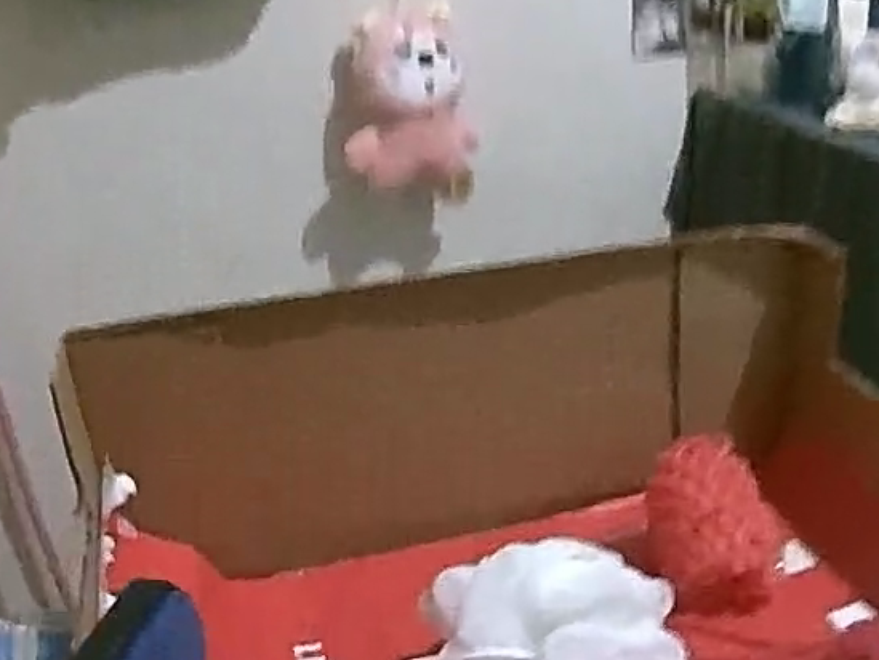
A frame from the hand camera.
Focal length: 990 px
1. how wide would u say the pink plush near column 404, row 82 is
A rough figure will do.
14 cm
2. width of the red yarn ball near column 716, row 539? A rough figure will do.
6 cm
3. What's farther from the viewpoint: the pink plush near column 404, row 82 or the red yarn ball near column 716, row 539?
The pink plush
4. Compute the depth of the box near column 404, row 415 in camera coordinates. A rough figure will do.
45 cm
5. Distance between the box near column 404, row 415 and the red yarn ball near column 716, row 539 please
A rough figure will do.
15 cm
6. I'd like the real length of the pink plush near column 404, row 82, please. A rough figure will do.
24 cm
